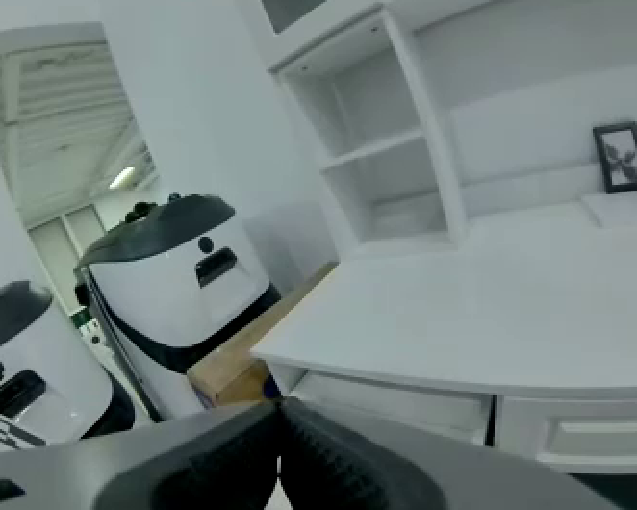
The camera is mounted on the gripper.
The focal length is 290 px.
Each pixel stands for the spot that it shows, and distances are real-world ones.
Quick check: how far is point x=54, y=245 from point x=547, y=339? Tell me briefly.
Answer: Around 6.370 m.
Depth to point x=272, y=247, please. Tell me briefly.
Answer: Point x=272, y=247 sits about 1.284 m away.
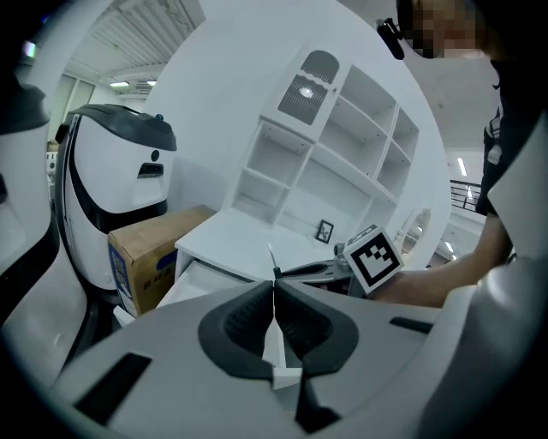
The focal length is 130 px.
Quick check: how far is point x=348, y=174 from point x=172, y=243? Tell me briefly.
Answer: Around 1.016 m.
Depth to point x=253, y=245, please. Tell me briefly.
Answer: Point x=253, y=245 sits about 0.498 m away.
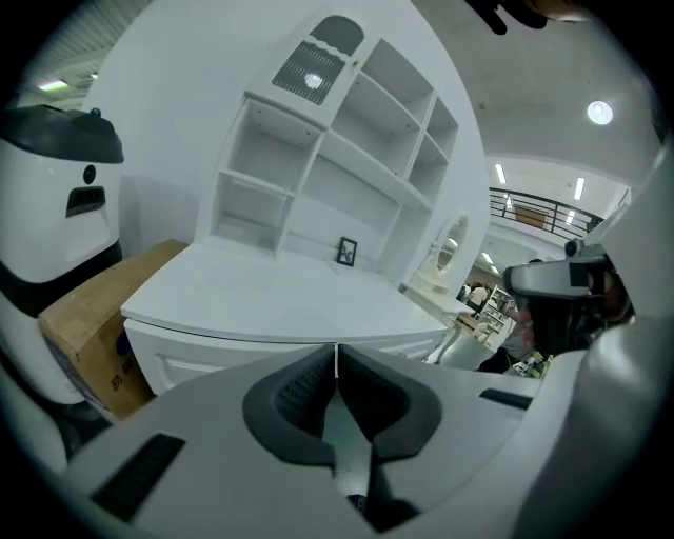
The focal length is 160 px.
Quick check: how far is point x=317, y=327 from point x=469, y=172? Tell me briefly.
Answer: Around 2.042 m.
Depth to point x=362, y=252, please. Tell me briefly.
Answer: Point x=362, y=252 sits about 1.054 m away.
